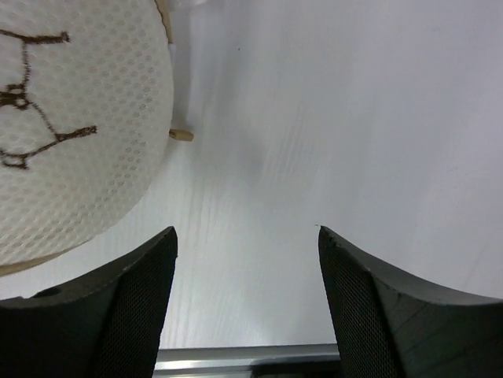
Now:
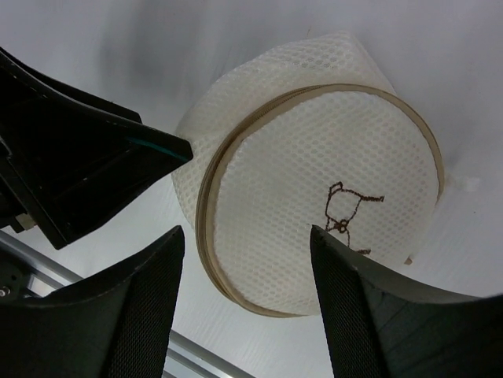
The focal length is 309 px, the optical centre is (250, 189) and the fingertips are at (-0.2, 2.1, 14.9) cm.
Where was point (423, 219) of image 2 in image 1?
[157, 61]
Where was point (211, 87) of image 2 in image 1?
out of view
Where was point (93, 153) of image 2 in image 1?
out of view
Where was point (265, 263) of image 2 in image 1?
out of view
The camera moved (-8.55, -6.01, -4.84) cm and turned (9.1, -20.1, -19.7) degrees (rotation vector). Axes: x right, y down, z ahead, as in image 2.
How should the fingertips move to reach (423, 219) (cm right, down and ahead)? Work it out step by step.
In image 1: (157, 61)
Lens distortion: small
With the camera's turn undone = (157, 61) rotated by (-9.1, 20.1, 19.7) degrees = (305, 113)
Shift in x = 305 - 423 = -118 px
Pixels from centre = 305 - 250 = 55 px
Depth = (focal length * move right - pixels from centre * move ahead) / shift = (309 * (-8.55) - 55 * (-4.84)) / (-118) = (-2641.95 - (-266.2)) / (-118) = -2375.75 / (-118) = 20.1 cm
Right of the camera ≈ 11.4 cm
Down from the camera ≈ 1.9 cm
From the fingertips = (right, down, depth) - fingertips = (11.4, 1.9, 20.1) - (-0.2, 2.1, 14.9) = (11.6, -0.2, 5.2) cm
If I closed now, would that point be between the fingertips? no
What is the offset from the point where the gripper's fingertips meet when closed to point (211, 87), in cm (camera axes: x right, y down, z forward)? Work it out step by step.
In image 1: out of view, so can't triangulate
Depth ≈ 19.0 cm
Right of the camera = (x - centre x) * depth / focal length = (211 - 250) * 19.0 / 309 = -2.4 cm
Down from the camera = (y - centre y) * depth / focal length = (87 - 189) * 19.0 / 309 = -6.3 cm
From the fingertips = (right, down, depth) - fingertips = (-2.4, -6.3, 19.0) - (-0.2, 2.1, 14.9) = (-2.2, -8.4, 4.1) cm
If I closed now, would that point be between the fingertips? no
